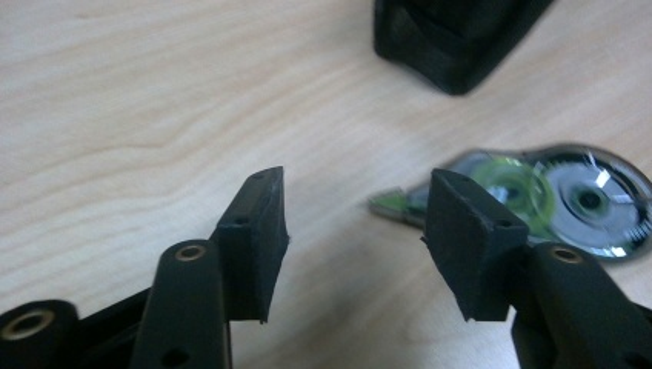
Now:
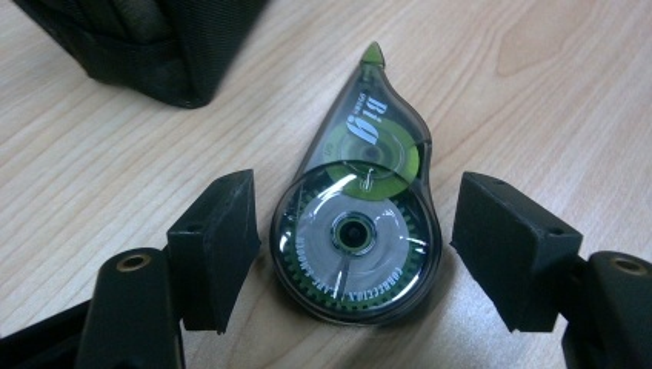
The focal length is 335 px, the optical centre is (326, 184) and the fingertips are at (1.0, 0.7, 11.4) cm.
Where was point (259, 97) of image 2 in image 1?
[507, 99]
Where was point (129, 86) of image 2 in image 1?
[409, 64]
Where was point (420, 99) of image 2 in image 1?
out of view
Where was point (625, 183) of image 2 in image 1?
out of view
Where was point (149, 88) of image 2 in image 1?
[430, 70]
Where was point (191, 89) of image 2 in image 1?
[462, 78]
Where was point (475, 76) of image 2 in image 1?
out of view
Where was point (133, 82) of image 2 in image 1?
[418, 62]
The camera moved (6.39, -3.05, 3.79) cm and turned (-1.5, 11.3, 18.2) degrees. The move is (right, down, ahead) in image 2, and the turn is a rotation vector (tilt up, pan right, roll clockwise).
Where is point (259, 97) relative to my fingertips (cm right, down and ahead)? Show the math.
Same point in image 1: (507, 99)
Lens distortion: small
Without the rotation = (507, 99) rotated by (1.5, -11.3, -18.2) degrees = (398, 57)
Disparity in x = 398 - 259 = 139 px
Pixels from centre = 398 - 326 = 72 px
Depth = (focal length × move right - pixels from centre × move ahead) / disparity = (335 × 6.39 - 72 × 3.79) / 139 = (2140.65 - 272.88) / 139 = 1867.77 / 139 = 13.4 cm
Right of the camera = (x - centre x) × depth / focal length = (259 - 326) × 13.4 / 335 = -2.7 cm
Down from the camera = (y - centre y) × depth / focal length = (97 - 184) × 13.4 / 335 = -3.5 cm
Offset = (right, down, depth) - fingertips = (-2.7, -3.5, 13.4) - (1.0, 0.7, 11.4) = (-3.7, -4.2, 2.0) cm
Between the fingers? no
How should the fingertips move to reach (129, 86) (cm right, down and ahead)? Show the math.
Same point in image 1: (409, 64)
Lens distortion: small
Without the rotation = (409, 64) rotated by (1.5, -11.3, -18.2) degrees = (301, 47)
Disparity in x = 301 - 129 = 172 px
Pixels from centre = 301 - 326 = -25 px
Depth = (focal length × move right - pixels from centre × move ahead) / disparity = (335 × 6.39 - (-25) × 3.79) / 172 = (2140.65 - (-94.75)) / 172 = 2235.4 / 172 = 13.0 cm
Right of the camera = (x - centre x) × depth / focal length = (129 - 326) × 13.0 / 335 = -7.6 cm
Down from the camera = (y - centre y) × depth / focal length = (86 - 184) × 13.0 / 335 = -3.8 cm
Offset = (right, down, depth) - fingertips = (-7.6, -3.8, 13.0) - (1.0, 0.7, 11.4) = (-8.6, -4.5, 1.6) cm
Between the fingers? no
